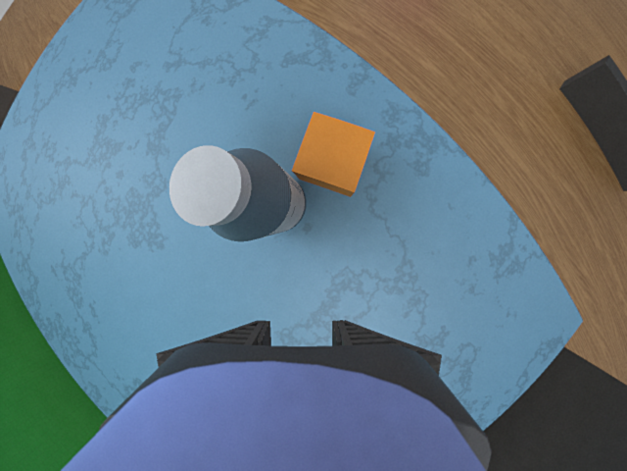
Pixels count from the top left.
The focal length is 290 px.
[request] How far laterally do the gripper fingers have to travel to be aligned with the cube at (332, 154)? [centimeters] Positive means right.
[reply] 1.9
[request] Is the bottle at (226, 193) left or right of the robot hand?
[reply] left
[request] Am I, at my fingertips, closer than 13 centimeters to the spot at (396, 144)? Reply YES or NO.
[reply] NO
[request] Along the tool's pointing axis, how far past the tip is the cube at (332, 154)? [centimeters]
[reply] 7.1
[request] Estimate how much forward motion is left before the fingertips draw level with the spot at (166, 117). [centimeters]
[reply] 12.8
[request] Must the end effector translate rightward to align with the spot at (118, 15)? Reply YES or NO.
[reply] NO
